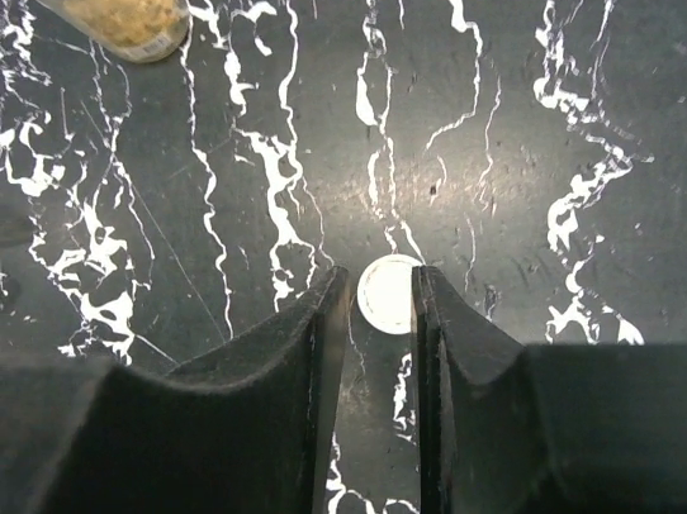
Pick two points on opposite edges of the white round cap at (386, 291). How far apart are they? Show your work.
True span ~ 4.0 cm
Edges: (380, 329), (393, 254)
Apparent span = sqrt((393 - 380)**2 + (329 - 254)**2) = 76 px
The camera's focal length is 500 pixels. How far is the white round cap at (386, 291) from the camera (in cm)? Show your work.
Distance from the camera = focal length * true span / apparent span = 500 * 4.0 / 76 = 26.3 cm
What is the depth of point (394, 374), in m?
0.27
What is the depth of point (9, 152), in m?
0.27
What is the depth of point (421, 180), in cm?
27.1
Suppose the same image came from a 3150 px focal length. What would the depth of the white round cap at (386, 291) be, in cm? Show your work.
Distance from the camera = focal length * true span / apparent span = 3150 * 4.0 / 76 = 165.8 cm
